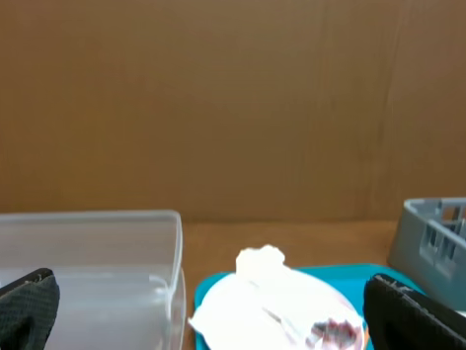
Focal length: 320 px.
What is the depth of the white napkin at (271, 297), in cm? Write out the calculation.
True span ≈ 17.6 cm
Endpoints: (204, 297), (344, 297)
Apparent span = 344 − 204 = 140 px
Distance = focal length × true span / apparent span = 320 × 17.6 / 140 = 40.2 cm
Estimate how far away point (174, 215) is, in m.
0.452
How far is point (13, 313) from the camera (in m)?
0.074
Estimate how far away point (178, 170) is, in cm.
62.6
